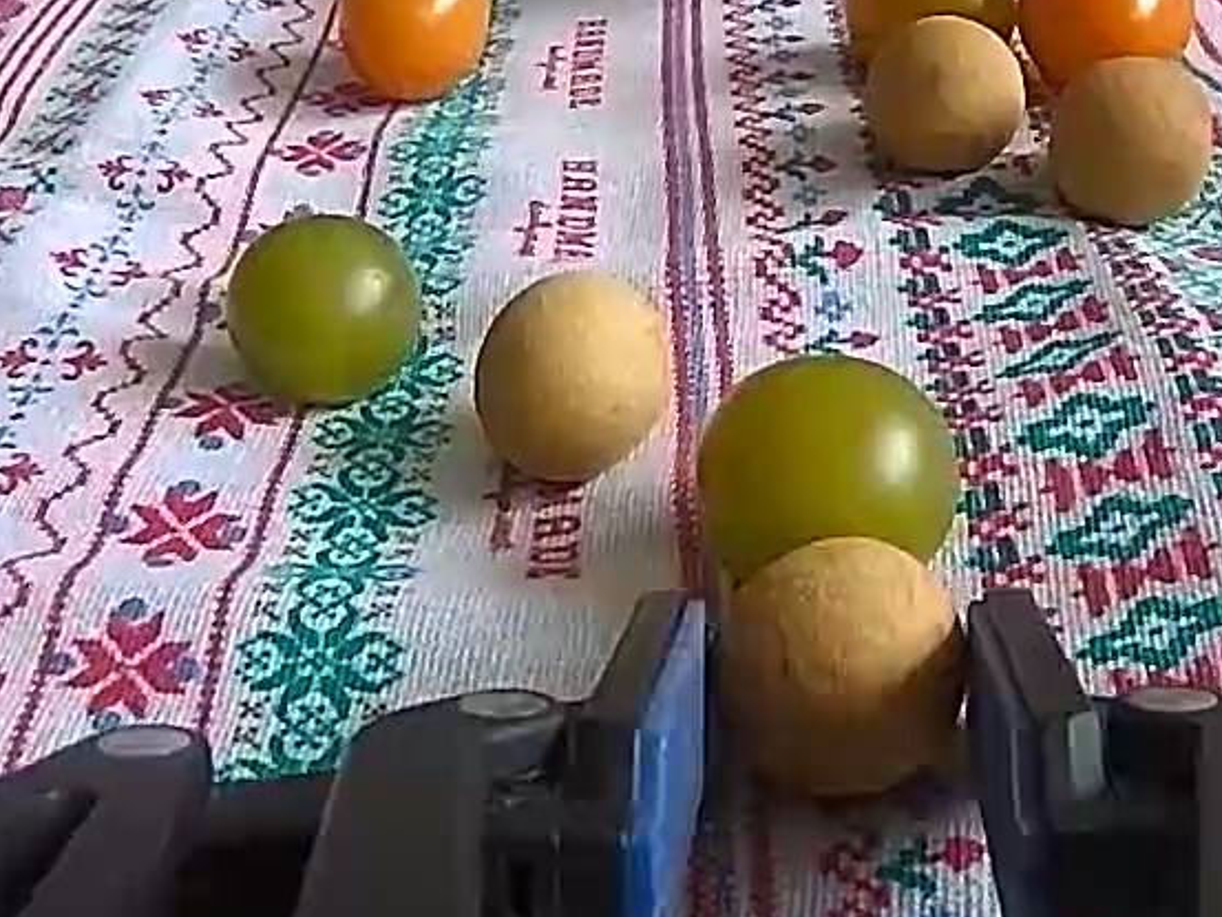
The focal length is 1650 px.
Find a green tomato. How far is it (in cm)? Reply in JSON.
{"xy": [823, 462], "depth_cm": 17.5}
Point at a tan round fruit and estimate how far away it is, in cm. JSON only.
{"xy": [838, 657], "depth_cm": 13.9}
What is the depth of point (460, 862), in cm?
7.6
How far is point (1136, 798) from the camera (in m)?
0.100
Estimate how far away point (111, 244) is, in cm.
26.7
